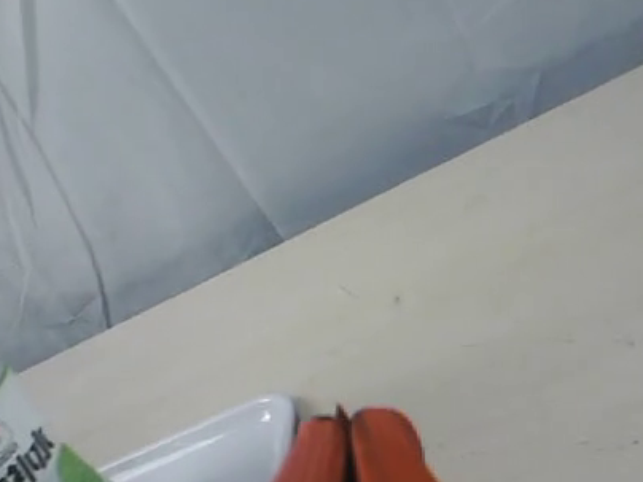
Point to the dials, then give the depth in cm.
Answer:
I can't find the dials in this picture.
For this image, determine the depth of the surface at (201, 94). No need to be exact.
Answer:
I'd estimate 72 cm.
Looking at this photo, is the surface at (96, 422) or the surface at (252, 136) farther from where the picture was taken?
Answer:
The surface at (252, 136).
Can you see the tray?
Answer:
Yes.
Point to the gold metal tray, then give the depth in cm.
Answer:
This photo doesn't show any gold metal tray.
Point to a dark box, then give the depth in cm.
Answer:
The camera can't see the dark box from here.
